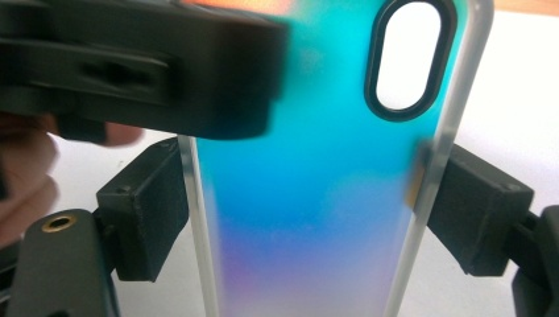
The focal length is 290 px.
[INFO] the spot at pixel x=491, y=270 camera range (cm): 8
[INFO] the case at pixel x=310, y=198 range from camera (cm): 9
[INFO] far object the spot at pixel x=281, y=271 vs the spot at pixel x=529, y=38: spot at pixel x=529, y=38
